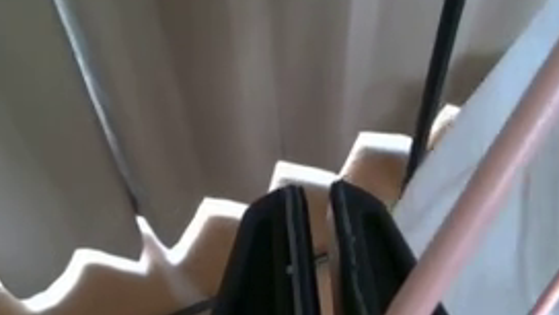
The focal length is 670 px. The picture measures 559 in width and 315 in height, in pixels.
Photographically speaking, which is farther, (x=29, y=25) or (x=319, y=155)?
(x=319, y=155)

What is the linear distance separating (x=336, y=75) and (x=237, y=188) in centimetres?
31.8

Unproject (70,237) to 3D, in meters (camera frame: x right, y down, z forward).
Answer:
(-0.399, 0.153, 1.265)

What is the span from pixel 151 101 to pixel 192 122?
5.44 inches

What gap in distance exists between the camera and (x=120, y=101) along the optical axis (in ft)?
3.297

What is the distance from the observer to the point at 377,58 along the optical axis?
1.255 metres

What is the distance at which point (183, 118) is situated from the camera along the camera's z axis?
1168 mm

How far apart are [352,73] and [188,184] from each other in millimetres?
372

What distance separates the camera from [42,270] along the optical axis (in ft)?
4.195

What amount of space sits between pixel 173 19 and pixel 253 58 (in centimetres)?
14.4

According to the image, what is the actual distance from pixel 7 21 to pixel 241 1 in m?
0.312

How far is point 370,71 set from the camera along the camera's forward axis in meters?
1.275

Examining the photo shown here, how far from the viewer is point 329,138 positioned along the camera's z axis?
1332mm

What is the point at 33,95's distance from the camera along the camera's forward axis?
37.28 inches

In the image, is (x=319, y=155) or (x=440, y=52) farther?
(x=319, y=155)

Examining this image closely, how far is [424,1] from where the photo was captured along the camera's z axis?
116.2cm

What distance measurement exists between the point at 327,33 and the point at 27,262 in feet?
2.251

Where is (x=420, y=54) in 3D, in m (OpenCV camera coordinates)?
(0.259, -0.187, 1.277)

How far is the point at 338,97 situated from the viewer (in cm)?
122.4

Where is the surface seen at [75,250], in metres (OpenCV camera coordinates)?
(-0.403, 0.182, 1.298)
